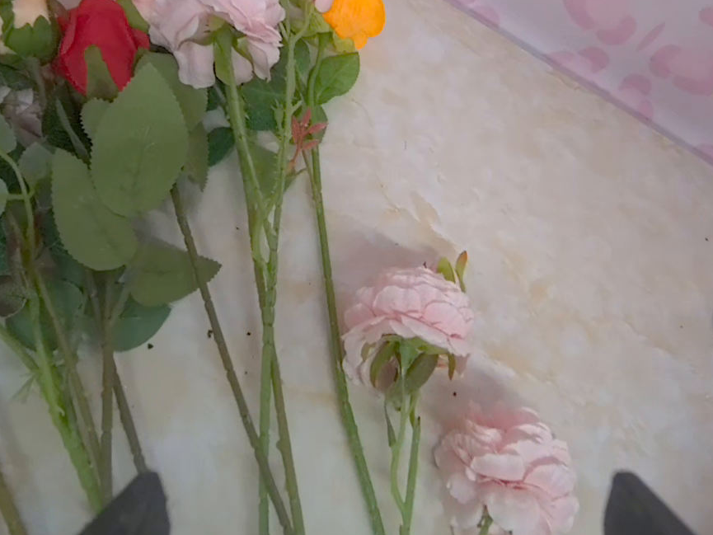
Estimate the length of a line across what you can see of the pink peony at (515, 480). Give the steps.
Actual size ~ 7.5 cm
Edge pixels: (434, 455), (576, 500)
Size in pixels = sqrt((576 - 434)**2 + (500 - 455)**2) = 149 px
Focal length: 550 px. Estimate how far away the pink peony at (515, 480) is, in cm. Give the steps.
Depth = focal length * actual size / size in pixels = 550 * 7.5 / 149 = 27.7 cm
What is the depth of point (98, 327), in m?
0.264
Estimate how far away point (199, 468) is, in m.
0.264
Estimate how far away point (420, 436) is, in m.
0.316
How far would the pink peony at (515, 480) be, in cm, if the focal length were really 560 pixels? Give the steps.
Depth = focal length * actual size / size in pixels = 560 * 7.5 / 149 = 28.2 cm
